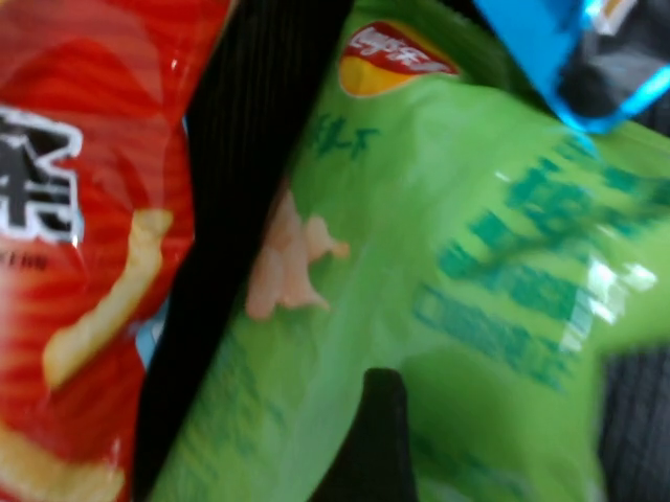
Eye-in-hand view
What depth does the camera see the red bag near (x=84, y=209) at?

15.4cm.

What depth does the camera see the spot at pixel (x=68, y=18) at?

13.5cm.

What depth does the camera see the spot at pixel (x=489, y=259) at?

12.6cm.

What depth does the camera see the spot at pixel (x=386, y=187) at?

14.5cm.

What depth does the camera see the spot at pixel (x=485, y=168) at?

13.5cm.

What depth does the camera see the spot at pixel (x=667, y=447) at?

19.9cm.

